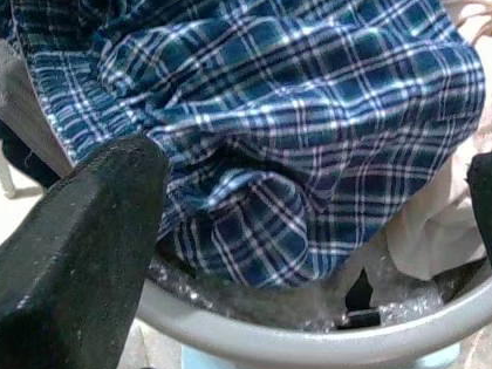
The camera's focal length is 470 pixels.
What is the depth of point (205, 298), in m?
0.23
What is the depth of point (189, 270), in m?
0.24
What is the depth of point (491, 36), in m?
0.33
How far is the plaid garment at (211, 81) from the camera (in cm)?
21.8
